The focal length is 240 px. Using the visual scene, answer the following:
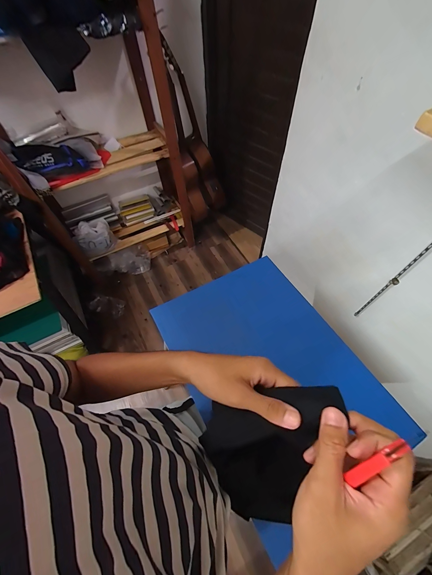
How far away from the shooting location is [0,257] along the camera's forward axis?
33.65 inches

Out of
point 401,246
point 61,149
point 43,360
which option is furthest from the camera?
point 61,149

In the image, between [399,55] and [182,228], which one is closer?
[399,55]

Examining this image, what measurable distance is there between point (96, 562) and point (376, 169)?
100.2 centimetres

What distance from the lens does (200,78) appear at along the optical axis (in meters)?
1.579

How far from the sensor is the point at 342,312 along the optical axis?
3.651ft

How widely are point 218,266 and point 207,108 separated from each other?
1084 millimetres

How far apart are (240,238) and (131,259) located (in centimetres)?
90.3

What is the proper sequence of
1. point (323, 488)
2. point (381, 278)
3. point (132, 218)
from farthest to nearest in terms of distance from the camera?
point (132, 218) > point (381, 278) > point (323, 488)

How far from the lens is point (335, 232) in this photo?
1.061m

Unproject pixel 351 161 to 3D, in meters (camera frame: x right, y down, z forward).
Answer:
(0.466, -0.435, 0.837)

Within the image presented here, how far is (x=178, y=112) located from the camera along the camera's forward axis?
136.9 cm

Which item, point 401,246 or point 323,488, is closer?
point 323,488

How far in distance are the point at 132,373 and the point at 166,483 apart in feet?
0.471

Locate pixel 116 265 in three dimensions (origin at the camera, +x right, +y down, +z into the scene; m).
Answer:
(-0.734, -0.159, 1.791)

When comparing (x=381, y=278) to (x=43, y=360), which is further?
(x=381, y=278)

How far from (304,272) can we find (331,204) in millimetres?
413

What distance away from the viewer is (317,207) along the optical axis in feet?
3.619

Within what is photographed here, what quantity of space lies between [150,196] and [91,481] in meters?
1.881

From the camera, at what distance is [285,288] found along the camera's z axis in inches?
36.01

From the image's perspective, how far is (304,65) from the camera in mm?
831

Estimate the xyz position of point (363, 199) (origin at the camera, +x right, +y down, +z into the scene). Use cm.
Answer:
(51.4, -30.9, 85.2)

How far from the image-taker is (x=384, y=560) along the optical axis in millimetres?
842
